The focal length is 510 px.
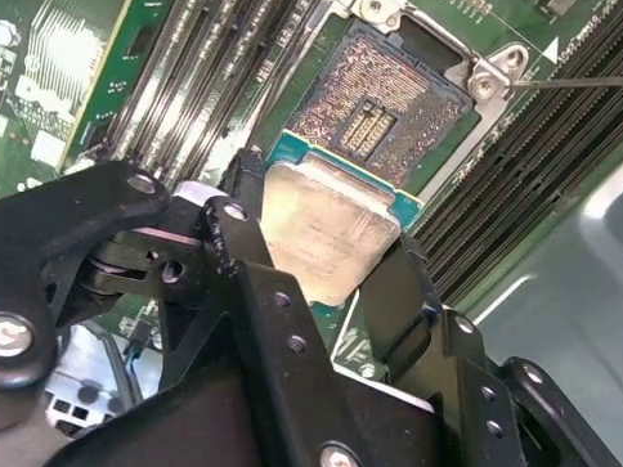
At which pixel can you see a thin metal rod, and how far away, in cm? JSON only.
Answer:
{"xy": [614, 81], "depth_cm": 17.8}

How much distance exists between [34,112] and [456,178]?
0.16 meters

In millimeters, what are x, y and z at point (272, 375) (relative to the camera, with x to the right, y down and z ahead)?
(-5, 19, 69)

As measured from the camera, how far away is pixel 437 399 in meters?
0.10

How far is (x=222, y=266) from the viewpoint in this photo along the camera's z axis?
9.5 cm

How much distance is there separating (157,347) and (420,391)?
0.17 m

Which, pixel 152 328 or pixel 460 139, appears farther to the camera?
pixel 152 328

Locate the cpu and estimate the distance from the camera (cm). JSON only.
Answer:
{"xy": [332, 229], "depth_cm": 14.5}

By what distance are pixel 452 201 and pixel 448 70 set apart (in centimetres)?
5.2

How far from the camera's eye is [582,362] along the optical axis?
0.575ft

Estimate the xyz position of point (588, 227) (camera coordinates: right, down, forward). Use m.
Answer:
(0.107, -0.002, 0.201)

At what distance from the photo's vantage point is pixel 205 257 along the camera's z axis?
0.339 ft

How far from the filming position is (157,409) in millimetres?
63

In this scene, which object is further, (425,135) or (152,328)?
(152,328)

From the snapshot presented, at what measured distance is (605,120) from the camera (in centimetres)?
18.7

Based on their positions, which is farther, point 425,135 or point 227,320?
point 425,135

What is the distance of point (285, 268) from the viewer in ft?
0.50

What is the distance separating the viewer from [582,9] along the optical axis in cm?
17.0

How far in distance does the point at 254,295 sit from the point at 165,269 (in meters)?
0.03
